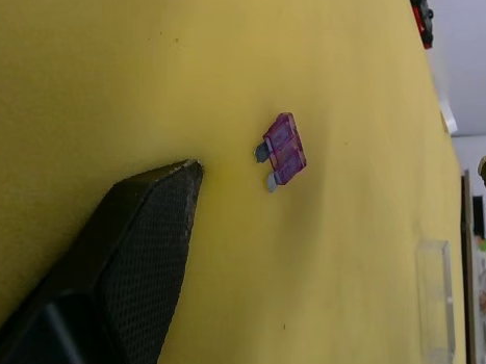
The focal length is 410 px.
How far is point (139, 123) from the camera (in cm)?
8.6
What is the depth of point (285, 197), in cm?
13.7
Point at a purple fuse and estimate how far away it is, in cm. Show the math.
Position in the image: (282, 146)
Edge pixels: (271, 126), (289, 180)
Size in pixels = sqrt((289 - 271)^2 + (180 - 126)^2) = 57 px
Real size: about 1.9 cm
Distance from the camera = focal length * real size / size in pixels = 410 * 1.9 / 57 = 13.7 cm
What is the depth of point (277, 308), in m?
0.124
